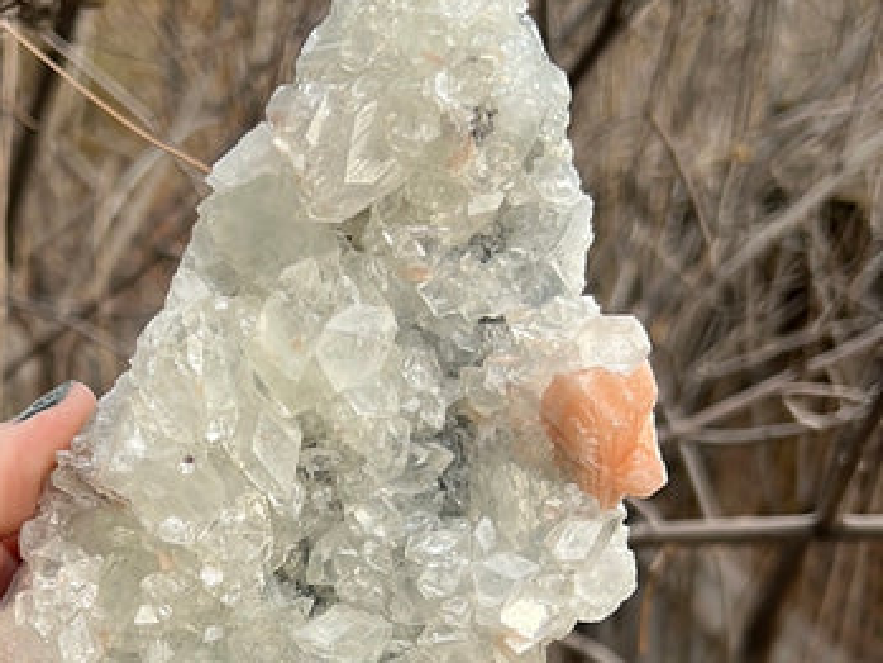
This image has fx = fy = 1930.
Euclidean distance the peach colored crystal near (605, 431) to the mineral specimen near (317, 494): 5.2cm
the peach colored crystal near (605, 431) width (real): 1.8cm
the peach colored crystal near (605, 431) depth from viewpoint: 32.7cm
